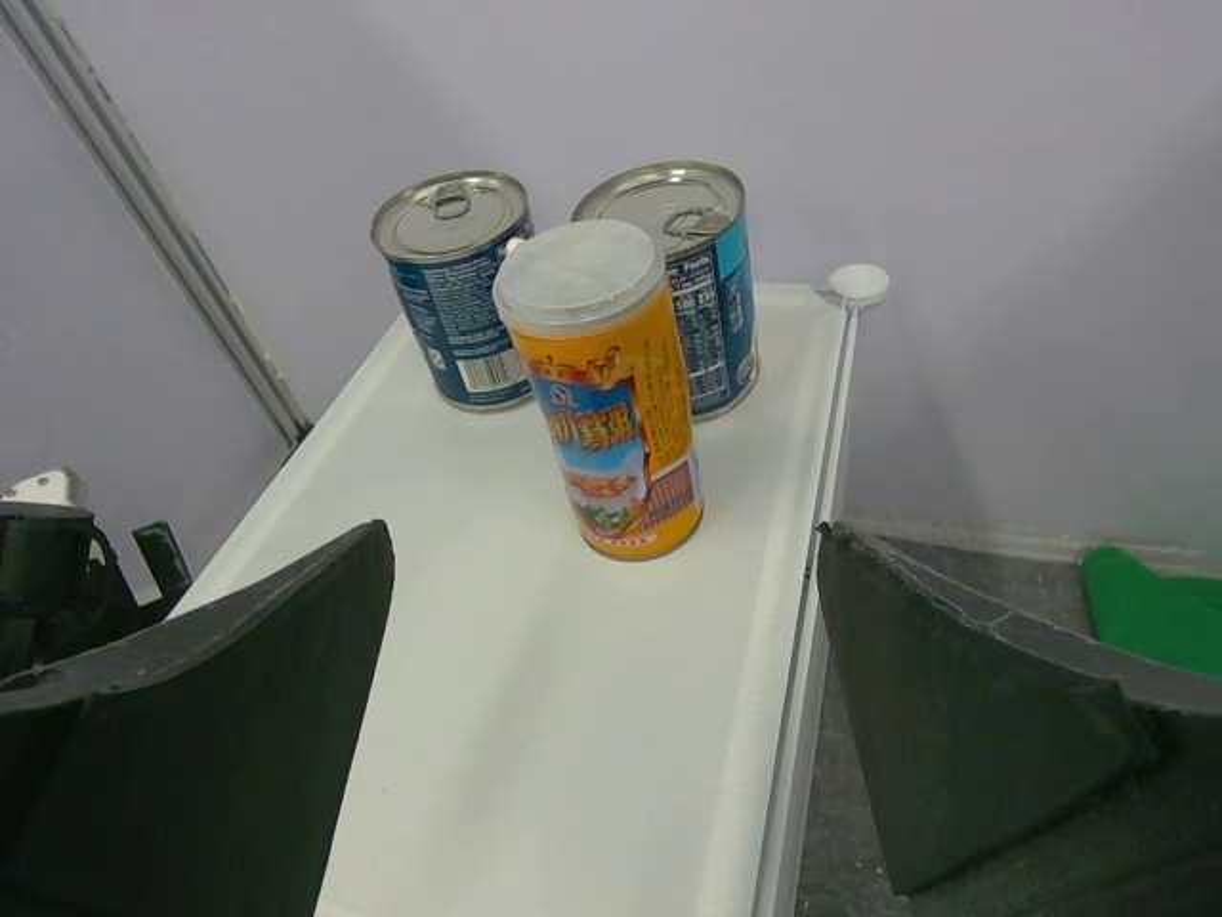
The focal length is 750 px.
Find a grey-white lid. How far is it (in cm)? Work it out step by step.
Pixel: (447, 214)
Endpoints: (373, 241), (523, 191)
Size in pixels = √((523 - 373)² + (241 - 191)²) = 158 px
Real size ≈ 8.4 cm
Depth = focal length · real size / size in pixels = 750 · 8.4 / 158 = 39.9 cm
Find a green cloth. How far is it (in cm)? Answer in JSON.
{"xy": [1165, 619], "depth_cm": 56.4}
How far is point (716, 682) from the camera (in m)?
0.30
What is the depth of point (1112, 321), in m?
0.49
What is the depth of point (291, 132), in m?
0.63
